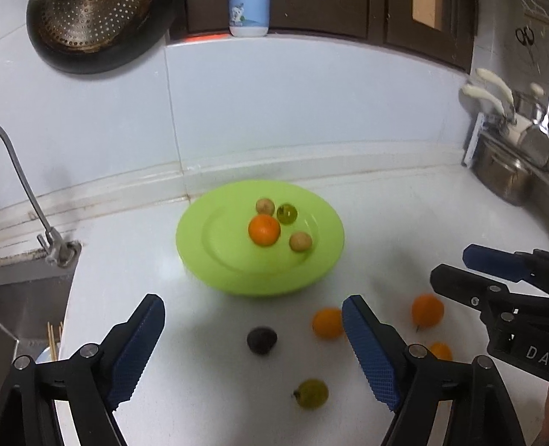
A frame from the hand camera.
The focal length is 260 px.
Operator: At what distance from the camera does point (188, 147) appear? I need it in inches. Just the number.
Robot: 15.1
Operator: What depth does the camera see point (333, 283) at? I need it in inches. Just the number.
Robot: 11.9
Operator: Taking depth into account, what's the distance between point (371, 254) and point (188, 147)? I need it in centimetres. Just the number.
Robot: 31.6
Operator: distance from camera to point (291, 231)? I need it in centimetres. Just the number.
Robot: 35.8
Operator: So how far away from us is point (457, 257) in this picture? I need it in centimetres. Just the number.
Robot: 33.6
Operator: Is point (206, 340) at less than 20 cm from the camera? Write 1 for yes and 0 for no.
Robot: 0
